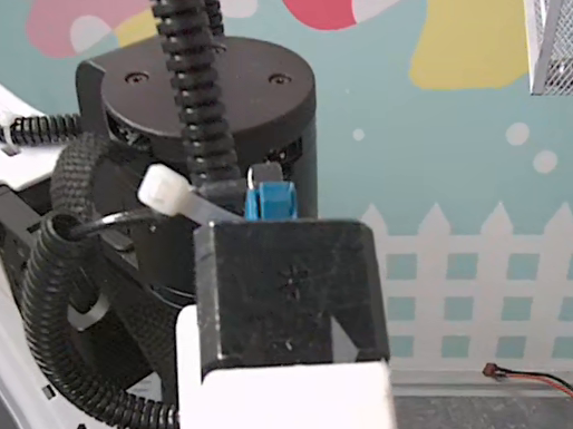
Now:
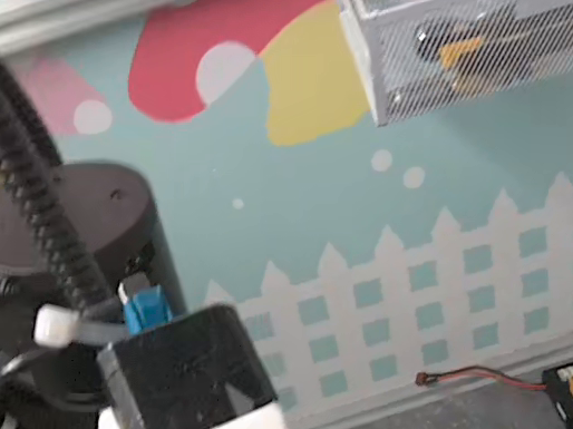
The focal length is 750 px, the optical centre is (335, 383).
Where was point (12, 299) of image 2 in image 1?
[133, 155]
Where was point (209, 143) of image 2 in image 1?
[347, 62]
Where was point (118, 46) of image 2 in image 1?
out of view
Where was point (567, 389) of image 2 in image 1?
out of view
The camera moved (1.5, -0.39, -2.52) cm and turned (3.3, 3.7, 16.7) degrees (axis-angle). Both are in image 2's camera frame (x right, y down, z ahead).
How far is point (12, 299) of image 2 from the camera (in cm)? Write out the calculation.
Match in image 1: (133, 155)
Lens distortion: small, but non-square pixels can throw off triangulation
Estimated depth ≈ 20.8 cm
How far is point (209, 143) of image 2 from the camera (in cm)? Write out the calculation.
Match in image 1: (347, 62)
Lens distortion: small, but non-square pixels can throw off triangulation
Estimated depth ≈ 66.4 cm
